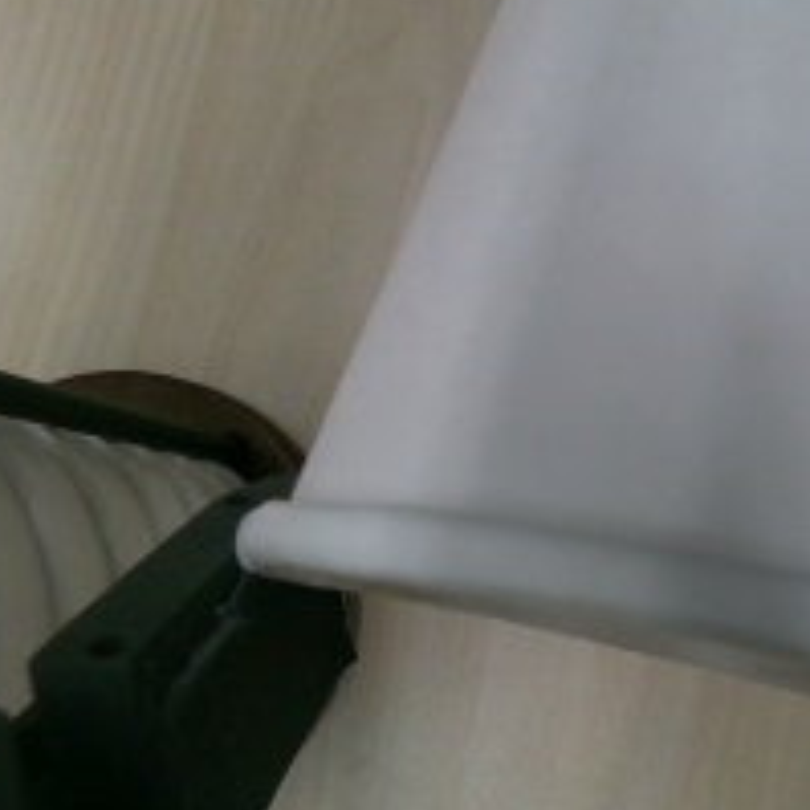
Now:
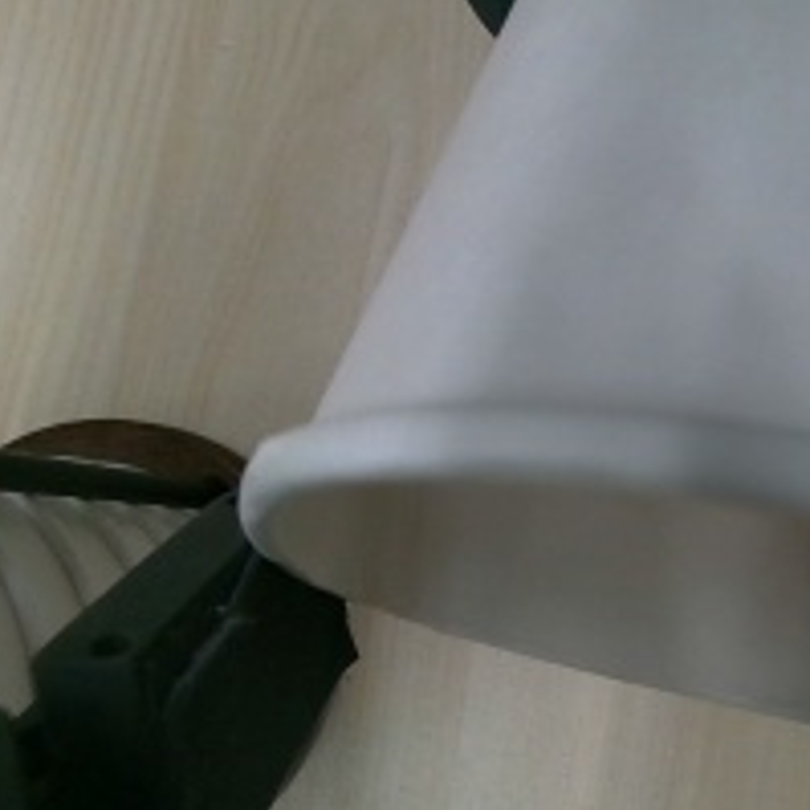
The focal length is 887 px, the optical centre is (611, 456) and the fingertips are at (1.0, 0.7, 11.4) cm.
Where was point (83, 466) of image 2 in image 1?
[106, 406]
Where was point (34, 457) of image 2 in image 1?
[58, 392]
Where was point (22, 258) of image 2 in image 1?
[48, 206]
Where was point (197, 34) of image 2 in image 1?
out of view
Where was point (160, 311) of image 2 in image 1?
[187, 264]
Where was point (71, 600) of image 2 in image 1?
[94, 538]
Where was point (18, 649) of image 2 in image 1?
[40, 582]
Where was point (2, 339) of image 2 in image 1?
[26, 285]
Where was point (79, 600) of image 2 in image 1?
[100, 544]
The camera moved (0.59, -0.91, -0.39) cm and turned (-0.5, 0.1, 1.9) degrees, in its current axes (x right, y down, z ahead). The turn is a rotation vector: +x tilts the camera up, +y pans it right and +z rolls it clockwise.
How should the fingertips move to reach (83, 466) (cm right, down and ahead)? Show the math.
Match in image 1: (106, 406)
Lens distortion: small
Without the rotation = (106, 406) rotated by (0.5, -0.1, -1.9) degrees = (102, 415)
Shift in y = 415 - 466 = -51 px
Pixels from centre = 415 - 456 = -41 px
Depth = (focal length · move down - pixels from centre · move ahead) / shift = (887 · (-0.91) - (-41) · (-0.39)) / (-51) = (-807.17 - 15.99) / (-51) = -823.16 / (-51) = 16.1 cm
Right of the camera = (x - centre x) · depth / focal length = (83 - 611) · 16.1 / 887 = -9.6 cm
Down from the camera = (y - centre y) · depth / focal length = (466 - 456) · 16.1 / 887 = 0.2 cm
From the fingertips = (right, down, depth) - fingertips = (-9.6, 0.2, 16.1) - (1.0, 0.7, 11.4) = (-10.6, -0.5, 4.7) cm
Between the fingers? no
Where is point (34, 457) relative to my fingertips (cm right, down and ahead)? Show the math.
Match in image 1: (58, 392)
Lens distortion: small
Without the rotation = (58, 392) rotated by (0.5, -0.1, -1.9) degrees = (54, 403)
Shift in y = 403 - 457 = -54 px
Pixels from centre = 403 - 456 = -53 px
Depth = (focal length · move down - pixels from centre · move ahead) / shift = (887 · (-0.91) - (-53) · (-0.39)) / (-54) = (-807.17 - 20.67) / (-54) = -827.84 / (-54) = 15.3 cm
Right of the camera = (x - centre x) · depth / focal length = (34 - 611) · 15.3 / 887 = -10.0 cm
Down from the camera = (y - centre y) · depth / focal length = (457 - 456) · 15.3 / 887 = 0.0 cm
From the fingertips = (right, down, depth) - fingertips = (-10.0, 0.0, 15.3) - (1.0, 0.7, 11.4) = (-11.0, -0.7, 3.9) cm
Between the fingers? no
